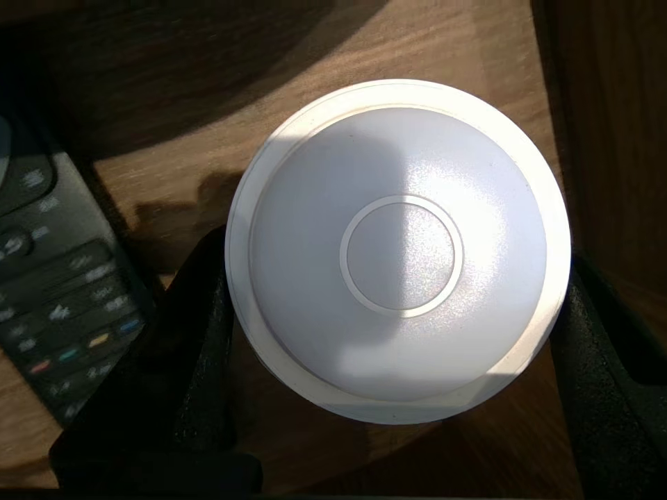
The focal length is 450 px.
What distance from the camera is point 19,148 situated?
13.2cm

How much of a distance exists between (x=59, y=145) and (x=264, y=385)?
0.11 metres

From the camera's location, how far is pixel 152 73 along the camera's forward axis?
0.489 feet

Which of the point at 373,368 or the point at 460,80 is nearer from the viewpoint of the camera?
the point at 373,368

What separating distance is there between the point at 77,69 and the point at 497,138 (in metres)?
0.13

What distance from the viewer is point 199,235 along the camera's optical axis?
16.1 cm

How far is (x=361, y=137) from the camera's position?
0.277 feet

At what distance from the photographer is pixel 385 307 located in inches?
3.39

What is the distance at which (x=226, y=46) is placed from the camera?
150 mm

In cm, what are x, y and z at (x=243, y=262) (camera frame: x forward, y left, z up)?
(9.2, 1.8, -0.3)

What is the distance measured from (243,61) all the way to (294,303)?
3.92 inches

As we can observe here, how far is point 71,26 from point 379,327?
0.14 meters

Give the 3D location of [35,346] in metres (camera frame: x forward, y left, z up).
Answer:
(0.144, 0.093, -0.030)

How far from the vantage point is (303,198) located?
0.283ft

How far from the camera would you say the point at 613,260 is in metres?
0.17

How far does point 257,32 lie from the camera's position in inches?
5.93

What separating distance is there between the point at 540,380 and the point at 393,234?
0.412 feet

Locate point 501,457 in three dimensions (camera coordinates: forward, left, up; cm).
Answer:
(15.6, -6.0, -7.4)

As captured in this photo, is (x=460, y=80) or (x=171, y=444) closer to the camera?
(x=171, y=444)

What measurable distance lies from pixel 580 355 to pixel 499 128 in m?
0.05

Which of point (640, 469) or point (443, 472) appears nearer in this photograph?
point (640, 469)
